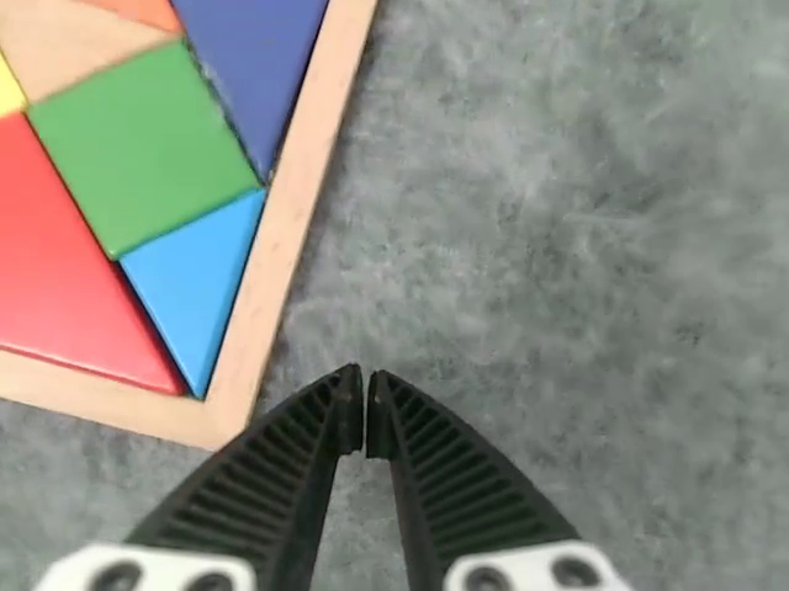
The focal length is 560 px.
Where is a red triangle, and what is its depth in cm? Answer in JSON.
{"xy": [69, 310], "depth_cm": 12.1}
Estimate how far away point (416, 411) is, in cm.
11.5
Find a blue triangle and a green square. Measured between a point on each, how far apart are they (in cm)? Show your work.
Blue triangle: pixel (185, 273), depth ≈ 12.5 cm
Green square: pixel (143, 148), depth ≈ 12.2 cm
Difference across the image ≈ 2.8 cm
Depth difference = 12.5 - 12.2 = 0.3 cm
Straight-line distance = √(difference across the image² + depth difference²) = √(2.8² + 0.3²) = 2.8 cm
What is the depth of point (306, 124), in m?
0.128
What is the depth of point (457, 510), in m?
0.087
